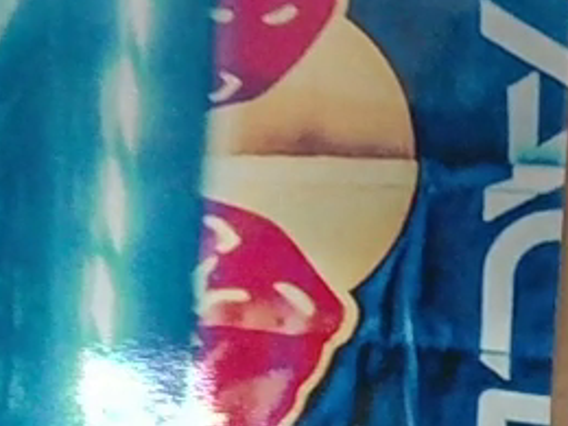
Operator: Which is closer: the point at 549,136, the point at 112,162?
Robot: The point at 549,136.
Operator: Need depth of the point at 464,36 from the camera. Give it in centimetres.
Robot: 12.3 cm.
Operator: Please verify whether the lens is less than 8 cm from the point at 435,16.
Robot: No.
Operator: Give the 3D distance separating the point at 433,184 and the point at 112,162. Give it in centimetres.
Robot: 5.4 cm.
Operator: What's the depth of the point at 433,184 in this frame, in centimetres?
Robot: 12.9 cm.
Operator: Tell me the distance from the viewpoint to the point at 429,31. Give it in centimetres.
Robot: 12.5 cm.
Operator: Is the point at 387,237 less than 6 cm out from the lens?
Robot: No.
